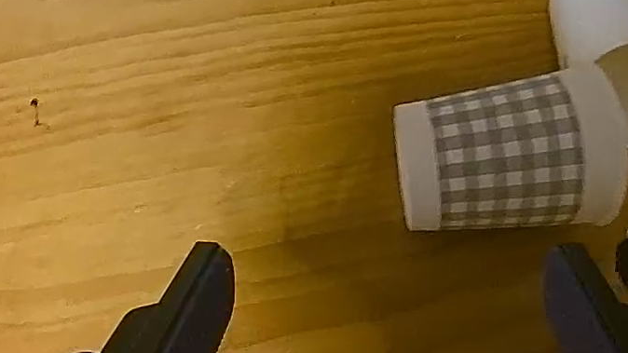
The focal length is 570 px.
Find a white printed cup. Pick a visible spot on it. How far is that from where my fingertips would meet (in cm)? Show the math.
Where the fingertips would meet: pixel (382, 255), depth ≈ 13.1 cm
White printed cup: pixel (529, 152), depth ≈ 20.4 cm
Ahead = object depth - fingertip depth = 20.4 - 13.1 = 7.3 cm
Right of the fingertips ≈ 5.4 cm
Down from the fingertips ≈ -1.8 cm
Distance = √(ahead² + right² + down²) = √(7.3² + 5.4² + (-1.8)²) = 9.3 cm
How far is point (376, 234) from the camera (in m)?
0.24
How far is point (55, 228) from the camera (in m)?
0.22
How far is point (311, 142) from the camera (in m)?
0.27
